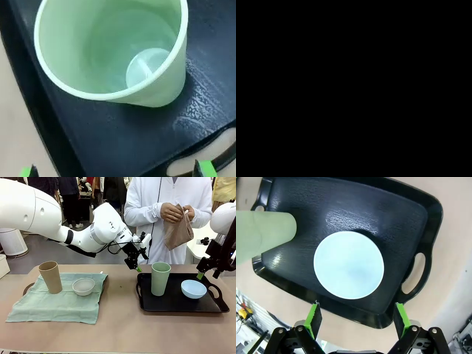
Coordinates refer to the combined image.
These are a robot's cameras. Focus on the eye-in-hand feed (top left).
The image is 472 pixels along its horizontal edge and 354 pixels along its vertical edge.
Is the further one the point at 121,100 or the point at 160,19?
the point at 160,19

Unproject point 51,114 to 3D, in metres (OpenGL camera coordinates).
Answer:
(-0.079, -0.031, -0.324)

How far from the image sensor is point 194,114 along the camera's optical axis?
11.11 inches

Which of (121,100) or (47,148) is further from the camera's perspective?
(47,148)

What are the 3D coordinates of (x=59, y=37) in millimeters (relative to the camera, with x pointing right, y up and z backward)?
(-38, 33, -177)

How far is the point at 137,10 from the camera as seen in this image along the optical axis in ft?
0.725

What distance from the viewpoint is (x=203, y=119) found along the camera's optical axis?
27.8cm

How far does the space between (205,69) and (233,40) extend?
46mm

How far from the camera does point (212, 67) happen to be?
0.285 metres

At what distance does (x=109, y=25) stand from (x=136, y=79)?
0.296ft

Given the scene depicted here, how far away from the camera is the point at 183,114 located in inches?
11.22

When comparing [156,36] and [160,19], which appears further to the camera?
[156,36]

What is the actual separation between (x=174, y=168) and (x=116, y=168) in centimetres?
6.4

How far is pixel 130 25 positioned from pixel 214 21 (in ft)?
0.354

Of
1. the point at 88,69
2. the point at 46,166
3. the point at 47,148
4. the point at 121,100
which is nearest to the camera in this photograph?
the point at 121,100

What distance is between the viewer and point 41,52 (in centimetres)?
15.5

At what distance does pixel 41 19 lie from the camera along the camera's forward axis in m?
0.161

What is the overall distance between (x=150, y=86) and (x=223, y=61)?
0.558 ft

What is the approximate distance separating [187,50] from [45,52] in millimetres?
182

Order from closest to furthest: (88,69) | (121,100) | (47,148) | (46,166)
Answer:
(121,100), (88,69), (47,148), (46,166)

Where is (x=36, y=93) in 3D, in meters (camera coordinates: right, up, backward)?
(-0.097, -0.006, -0.325)

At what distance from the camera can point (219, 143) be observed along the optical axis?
27.0 centimetres

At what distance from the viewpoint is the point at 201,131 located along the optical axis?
0.277 metres
